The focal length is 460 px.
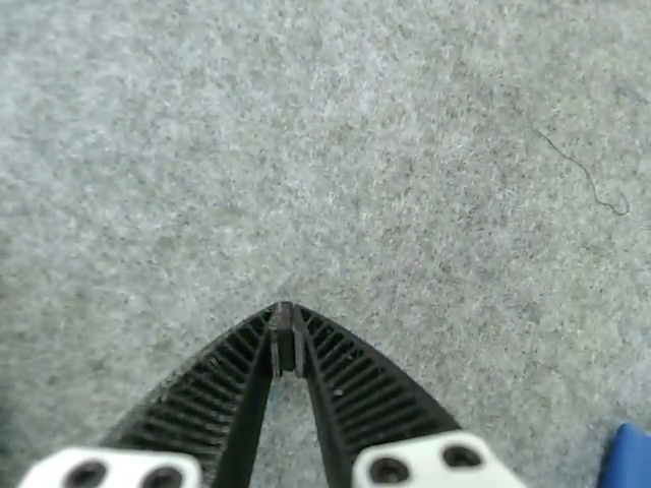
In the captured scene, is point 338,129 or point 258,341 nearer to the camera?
point 258,341

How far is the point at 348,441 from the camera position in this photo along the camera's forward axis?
0.267 feet

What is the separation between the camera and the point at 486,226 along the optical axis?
0.507 feet

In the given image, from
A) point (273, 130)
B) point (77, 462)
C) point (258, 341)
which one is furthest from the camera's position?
point (273, 130)

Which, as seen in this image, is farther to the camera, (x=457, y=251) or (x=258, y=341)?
(x=457, y=251)

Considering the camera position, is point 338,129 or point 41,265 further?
point 338,129

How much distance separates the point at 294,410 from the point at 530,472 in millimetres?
83

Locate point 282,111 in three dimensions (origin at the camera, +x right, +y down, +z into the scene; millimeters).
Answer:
(-10, -39, 141)

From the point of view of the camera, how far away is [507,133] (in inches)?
6.21

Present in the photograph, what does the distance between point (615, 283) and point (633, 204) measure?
30 mm

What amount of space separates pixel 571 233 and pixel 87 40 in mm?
165

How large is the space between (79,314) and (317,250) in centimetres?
6.9

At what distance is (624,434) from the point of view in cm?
15.5

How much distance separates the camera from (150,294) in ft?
0.428

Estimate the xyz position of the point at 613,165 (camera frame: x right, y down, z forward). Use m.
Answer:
(0.108, -0.027, 0.167)

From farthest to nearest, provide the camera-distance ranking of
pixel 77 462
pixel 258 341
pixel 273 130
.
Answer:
pixel 273 130 > pixel 258 341 > pixel 77 462

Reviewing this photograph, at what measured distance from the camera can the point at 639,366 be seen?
0.166 metres

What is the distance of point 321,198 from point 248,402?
2.64 inches

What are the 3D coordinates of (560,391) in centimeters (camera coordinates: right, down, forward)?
(8.4, 5.2, 15.8)

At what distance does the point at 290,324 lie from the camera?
119mm

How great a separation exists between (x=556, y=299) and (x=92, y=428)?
0.150 m

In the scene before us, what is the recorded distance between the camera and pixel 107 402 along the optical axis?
0.127 meters

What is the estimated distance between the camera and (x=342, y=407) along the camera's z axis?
0.090m
